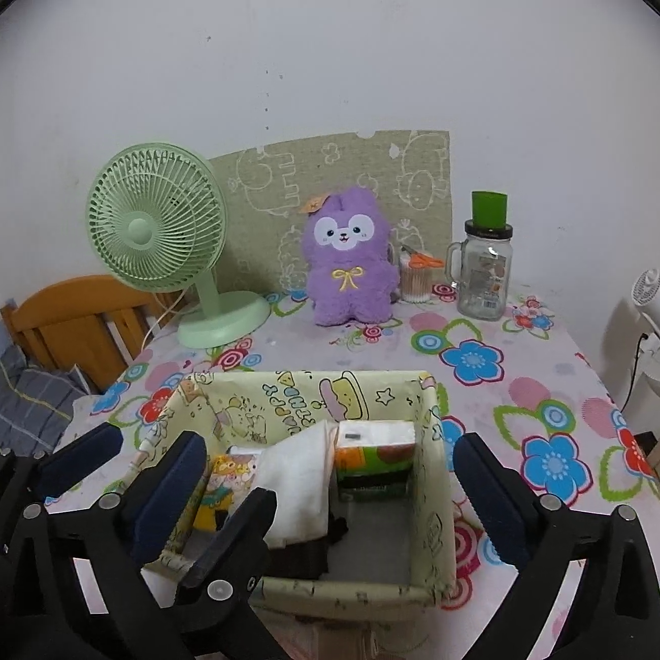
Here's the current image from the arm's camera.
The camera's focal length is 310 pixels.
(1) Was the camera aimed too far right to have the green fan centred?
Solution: yes
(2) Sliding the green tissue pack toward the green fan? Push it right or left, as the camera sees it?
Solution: left
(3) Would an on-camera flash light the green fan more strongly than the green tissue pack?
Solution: no
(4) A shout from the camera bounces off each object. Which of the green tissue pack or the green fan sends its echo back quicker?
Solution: the green tissue pack
